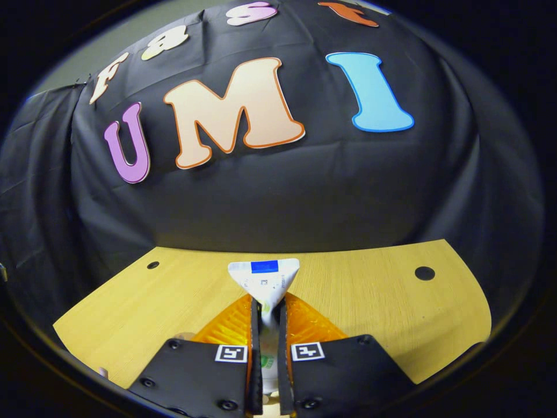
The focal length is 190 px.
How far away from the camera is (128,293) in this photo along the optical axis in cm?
36.3

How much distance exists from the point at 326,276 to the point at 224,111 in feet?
1.709

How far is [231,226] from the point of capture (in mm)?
529

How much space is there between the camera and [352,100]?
13.45 inches

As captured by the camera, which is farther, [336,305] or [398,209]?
[398,209]

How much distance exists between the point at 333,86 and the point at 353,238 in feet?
1.471

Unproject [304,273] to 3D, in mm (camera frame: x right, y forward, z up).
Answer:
(64, 423, -175)

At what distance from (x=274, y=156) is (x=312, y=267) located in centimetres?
32.2

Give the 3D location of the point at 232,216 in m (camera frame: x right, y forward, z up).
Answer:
(-0.131, 0.515, -0.025)

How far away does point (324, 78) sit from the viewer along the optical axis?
1.102 feet

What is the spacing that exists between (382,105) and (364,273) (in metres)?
0.453

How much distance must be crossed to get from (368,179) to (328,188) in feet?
0.339

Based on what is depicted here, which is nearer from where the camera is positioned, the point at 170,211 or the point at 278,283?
the point at 278,283

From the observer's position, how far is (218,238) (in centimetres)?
55.9

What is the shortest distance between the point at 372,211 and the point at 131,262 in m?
0.869

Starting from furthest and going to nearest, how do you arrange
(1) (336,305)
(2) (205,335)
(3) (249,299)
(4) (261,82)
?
1. (4) (261,82)
2. (1) (336,305)
3. (3) (249,299)
4. (2) (205,335)

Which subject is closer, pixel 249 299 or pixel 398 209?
pixel 249 299

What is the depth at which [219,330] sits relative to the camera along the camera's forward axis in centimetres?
7.8

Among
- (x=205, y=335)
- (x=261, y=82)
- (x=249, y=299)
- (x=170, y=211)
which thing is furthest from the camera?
(x=170, y=211)

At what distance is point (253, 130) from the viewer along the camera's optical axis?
411mm

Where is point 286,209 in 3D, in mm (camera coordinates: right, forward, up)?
(20, 476, -2)

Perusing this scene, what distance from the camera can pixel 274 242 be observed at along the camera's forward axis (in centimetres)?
52.4

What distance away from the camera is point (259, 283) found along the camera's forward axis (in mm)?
119
